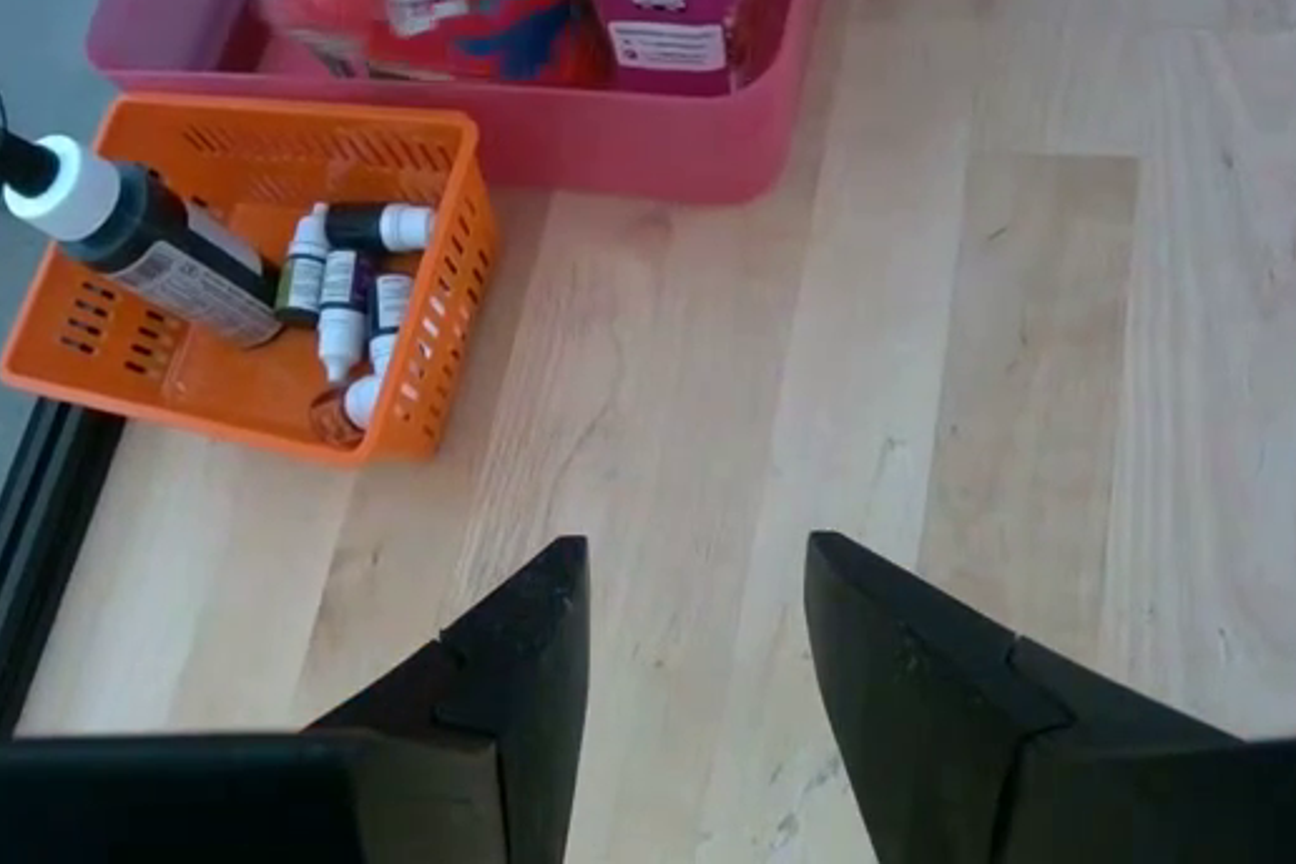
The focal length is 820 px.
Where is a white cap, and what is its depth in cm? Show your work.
Location: (66, 212)
Edges: (40, 229), (92, 152)
Span in pixels = √((92 − 40)² + (229 − 152)²) = 93 px
True span ≈ 2.6 cm
Distance from the camera = focal length × true span ÷ span in pixels = 820 × 2.6 ÷ 93 = 22.9 cm
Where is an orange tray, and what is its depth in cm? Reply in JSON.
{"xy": [254, 156], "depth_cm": 29.6}
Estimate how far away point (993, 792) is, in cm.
6.2
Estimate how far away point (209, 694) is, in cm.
28.0
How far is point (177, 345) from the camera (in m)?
0.317
